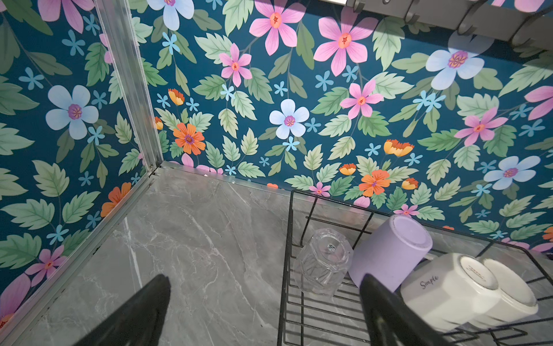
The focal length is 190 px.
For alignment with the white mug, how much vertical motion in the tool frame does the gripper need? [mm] down by 176
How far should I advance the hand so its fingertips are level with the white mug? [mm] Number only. 117
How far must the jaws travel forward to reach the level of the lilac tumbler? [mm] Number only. 150
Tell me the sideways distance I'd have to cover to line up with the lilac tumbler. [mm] right by 185
